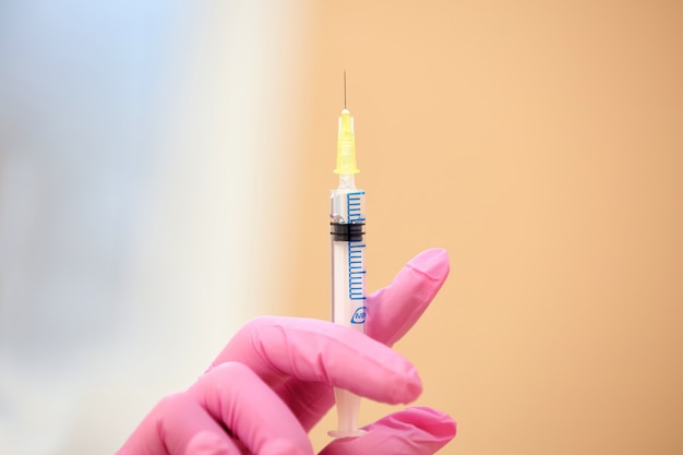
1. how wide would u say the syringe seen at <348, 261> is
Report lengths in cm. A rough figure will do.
1 cm
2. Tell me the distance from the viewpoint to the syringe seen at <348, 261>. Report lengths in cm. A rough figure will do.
39 cm
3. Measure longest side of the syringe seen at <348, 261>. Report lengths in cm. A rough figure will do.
11 cm
